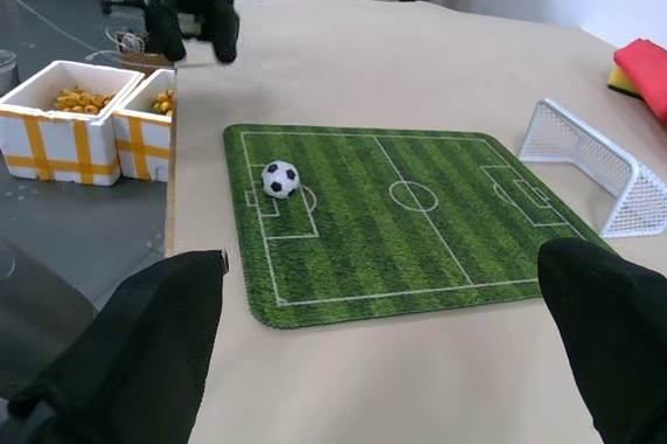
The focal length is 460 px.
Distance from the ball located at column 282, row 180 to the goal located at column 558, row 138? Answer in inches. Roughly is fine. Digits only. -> 10
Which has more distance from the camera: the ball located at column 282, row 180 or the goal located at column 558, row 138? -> goal
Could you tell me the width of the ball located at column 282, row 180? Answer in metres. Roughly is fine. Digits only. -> 0.02
